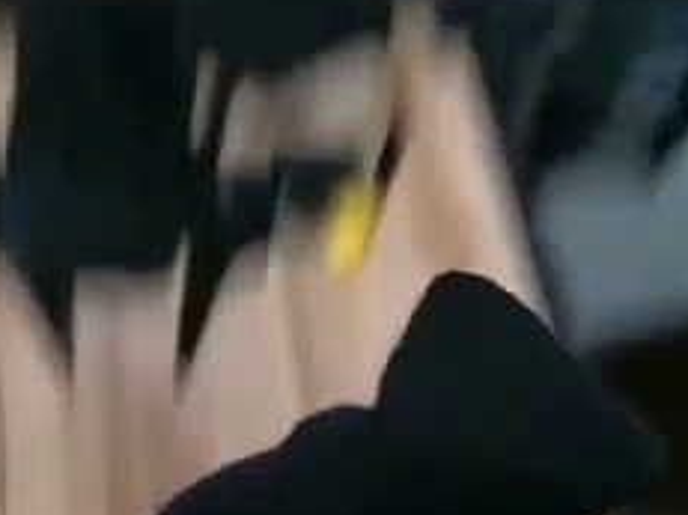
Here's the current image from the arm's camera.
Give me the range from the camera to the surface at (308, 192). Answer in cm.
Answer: Its depth is about 32.6 centimetres.
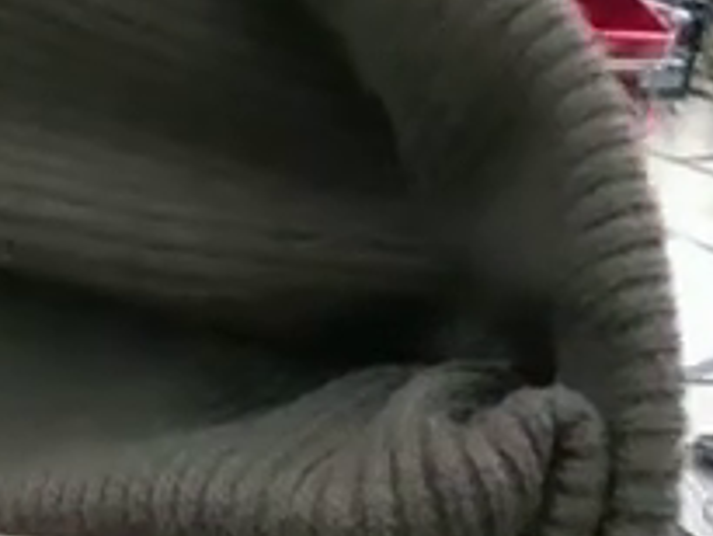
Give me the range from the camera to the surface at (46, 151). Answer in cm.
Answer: Its depth is about 9.9 centimetres.
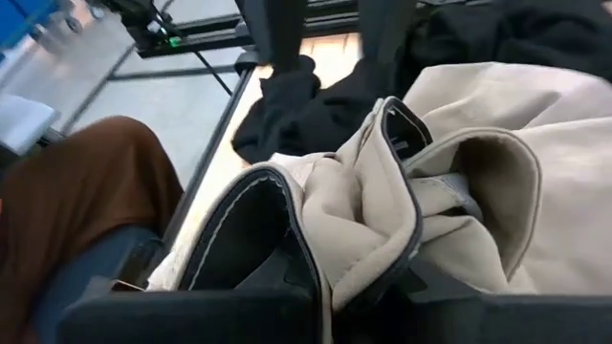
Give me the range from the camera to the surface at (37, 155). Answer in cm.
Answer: Its depth is about 62.4 centimetres.
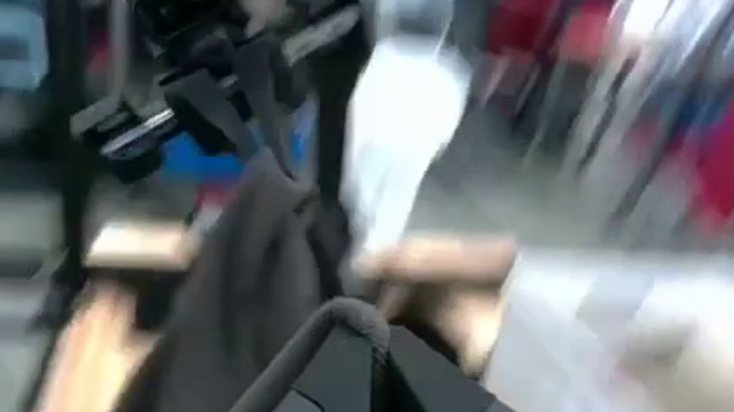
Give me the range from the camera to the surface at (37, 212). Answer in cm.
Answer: Its depth is about 234.0 centimetres.
